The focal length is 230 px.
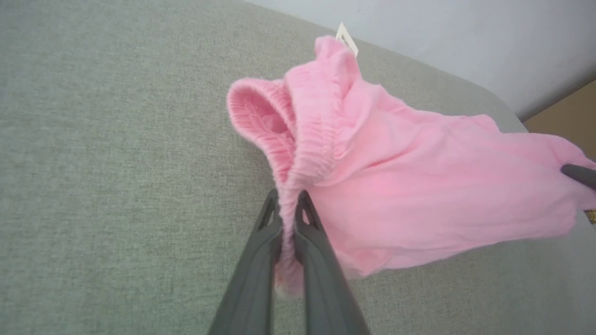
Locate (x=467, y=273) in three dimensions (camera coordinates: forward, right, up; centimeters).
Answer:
(20.0, 15.2, -10.0)

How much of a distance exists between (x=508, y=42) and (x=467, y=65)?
0.109 metres

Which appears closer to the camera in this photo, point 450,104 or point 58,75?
point 58,75

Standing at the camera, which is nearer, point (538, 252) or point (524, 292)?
point (524, 292)

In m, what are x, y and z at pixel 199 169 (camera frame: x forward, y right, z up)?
(0.148, -0.062, -0.005)

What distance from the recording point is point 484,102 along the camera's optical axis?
44.7cm

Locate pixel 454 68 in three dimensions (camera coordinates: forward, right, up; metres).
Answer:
(0.670, 0.468, 0.276)

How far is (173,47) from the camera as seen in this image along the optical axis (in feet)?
0.639

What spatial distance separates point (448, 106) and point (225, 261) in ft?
1.271

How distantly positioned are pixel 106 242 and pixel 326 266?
0.118m

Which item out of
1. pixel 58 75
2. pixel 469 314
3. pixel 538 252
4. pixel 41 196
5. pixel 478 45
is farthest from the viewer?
pixel 478 45

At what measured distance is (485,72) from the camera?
69.9 cm

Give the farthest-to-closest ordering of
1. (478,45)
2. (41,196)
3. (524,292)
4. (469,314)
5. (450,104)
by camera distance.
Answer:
(478,45) → (450,104) → (524,292) → (469,314) → (41,196)

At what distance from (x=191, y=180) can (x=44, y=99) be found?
104 millimetres

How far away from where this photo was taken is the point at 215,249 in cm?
13.2

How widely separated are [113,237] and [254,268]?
101 millimetres

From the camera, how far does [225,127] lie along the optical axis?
17.0 centimetres

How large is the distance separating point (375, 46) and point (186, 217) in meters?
0.379

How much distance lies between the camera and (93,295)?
0.346 feet

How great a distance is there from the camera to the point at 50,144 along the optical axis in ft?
0.409

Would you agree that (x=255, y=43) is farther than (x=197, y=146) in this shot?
Yes

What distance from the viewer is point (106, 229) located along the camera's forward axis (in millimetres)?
118

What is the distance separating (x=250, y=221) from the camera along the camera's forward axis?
14.6cm
